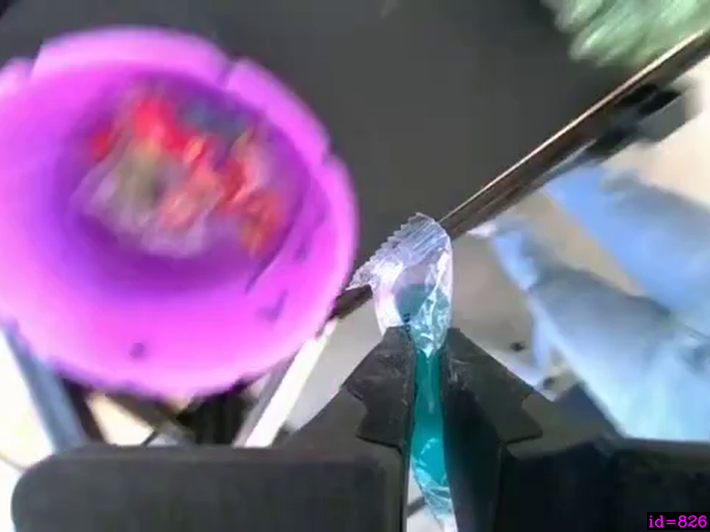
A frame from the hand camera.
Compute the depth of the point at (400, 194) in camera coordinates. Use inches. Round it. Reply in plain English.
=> 15 inches, roughly.
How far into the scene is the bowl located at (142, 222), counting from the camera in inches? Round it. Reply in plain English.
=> Close to 13 inches.
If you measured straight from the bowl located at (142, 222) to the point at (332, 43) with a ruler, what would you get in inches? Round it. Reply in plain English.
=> roughly 7 inches
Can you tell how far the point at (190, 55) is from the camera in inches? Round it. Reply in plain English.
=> Roughly 8 inches.
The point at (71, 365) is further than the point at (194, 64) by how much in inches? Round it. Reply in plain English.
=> 2 inches behind.
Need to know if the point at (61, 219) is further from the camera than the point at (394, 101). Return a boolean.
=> false
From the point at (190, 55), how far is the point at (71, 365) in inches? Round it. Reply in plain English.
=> Approximately 6 inches.
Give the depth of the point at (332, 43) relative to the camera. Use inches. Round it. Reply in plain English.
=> Looks like 13 inches.
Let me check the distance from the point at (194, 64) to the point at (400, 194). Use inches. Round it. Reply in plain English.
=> Close to 9 inches.
